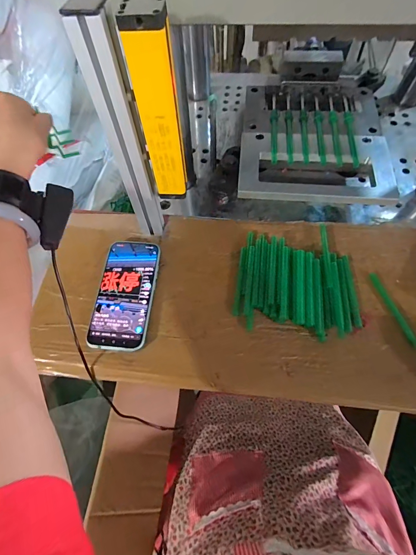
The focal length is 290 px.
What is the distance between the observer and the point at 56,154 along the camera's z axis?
2.886 ft

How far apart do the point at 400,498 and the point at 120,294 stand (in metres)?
1.26

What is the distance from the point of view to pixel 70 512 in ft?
0.59

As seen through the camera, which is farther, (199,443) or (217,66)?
(217,66)

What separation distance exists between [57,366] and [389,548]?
498 mm

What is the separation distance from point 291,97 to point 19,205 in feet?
1.53

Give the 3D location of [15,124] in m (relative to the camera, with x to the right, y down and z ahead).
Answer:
(-0.208, -0.166, 0.302)

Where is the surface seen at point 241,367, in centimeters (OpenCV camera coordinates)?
(4.1, 11.2, 37.8)

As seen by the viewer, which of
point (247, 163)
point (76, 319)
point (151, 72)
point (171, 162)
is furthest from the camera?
point (247, 163)

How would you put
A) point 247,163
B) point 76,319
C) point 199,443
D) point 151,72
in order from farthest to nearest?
point 199,443 > point 247,163 > point 76,319 > point 151,72

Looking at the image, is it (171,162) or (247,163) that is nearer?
(171,162)

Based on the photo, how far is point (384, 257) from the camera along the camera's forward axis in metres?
0.43

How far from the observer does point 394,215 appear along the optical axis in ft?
1.64

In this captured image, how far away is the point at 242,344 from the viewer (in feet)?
1.28

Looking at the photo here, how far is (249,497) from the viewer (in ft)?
1.42

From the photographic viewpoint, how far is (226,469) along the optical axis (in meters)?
0.52

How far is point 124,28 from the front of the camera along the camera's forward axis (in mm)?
212

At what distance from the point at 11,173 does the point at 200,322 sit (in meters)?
0.27

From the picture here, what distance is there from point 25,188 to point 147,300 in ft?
0.63

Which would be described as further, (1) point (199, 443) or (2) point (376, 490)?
(1) point (199, 443)

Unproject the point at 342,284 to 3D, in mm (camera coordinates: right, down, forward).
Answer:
(181, 7, 408)

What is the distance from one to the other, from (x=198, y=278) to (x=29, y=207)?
228 mm

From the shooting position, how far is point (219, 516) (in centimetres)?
42.1
